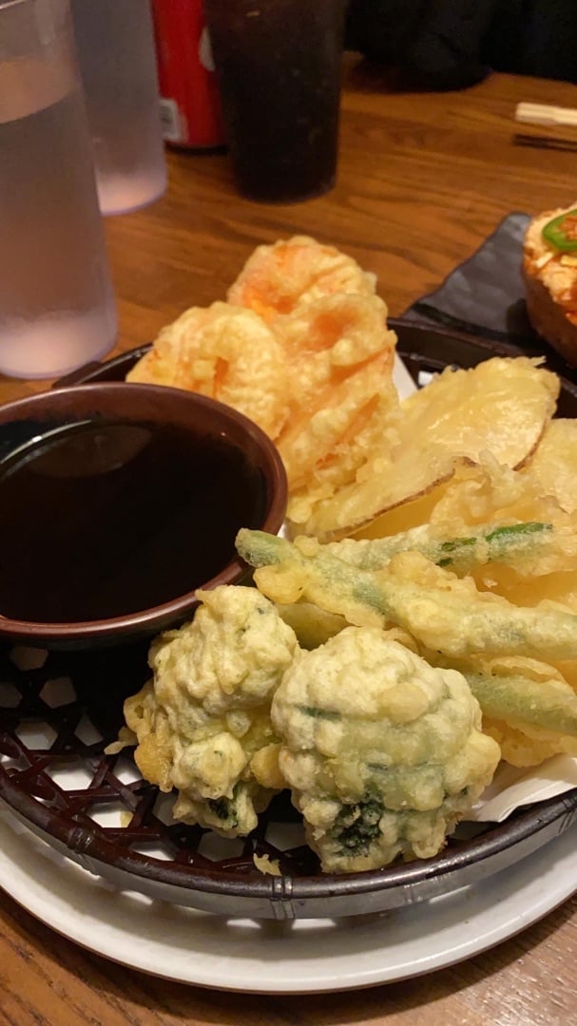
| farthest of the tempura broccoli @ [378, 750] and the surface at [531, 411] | the surface at [531, 411] |
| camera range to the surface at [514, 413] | 40 cm |
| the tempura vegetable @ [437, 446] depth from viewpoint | 40 cm |
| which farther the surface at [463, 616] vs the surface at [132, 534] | the surface at [132, 534] |
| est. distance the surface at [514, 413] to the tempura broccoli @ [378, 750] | 13 cm |
